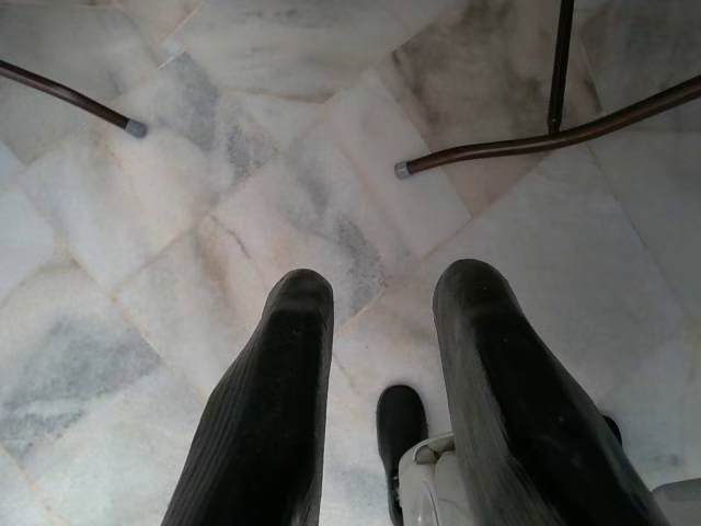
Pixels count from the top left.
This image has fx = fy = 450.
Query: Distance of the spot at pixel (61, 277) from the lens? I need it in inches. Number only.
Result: 27.1
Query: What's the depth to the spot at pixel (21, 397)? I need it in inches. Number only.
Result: 25.9
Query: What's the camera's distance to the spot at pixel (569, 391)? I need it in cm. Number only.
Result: 6.5
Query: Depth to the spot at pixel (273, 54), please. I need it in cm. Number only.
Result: 75.7
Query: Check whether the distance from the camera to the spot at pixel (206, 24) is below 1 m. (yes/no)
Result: Yes
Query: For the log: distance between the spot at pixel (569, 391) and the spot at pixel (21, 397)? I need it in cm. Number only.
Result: 81.3
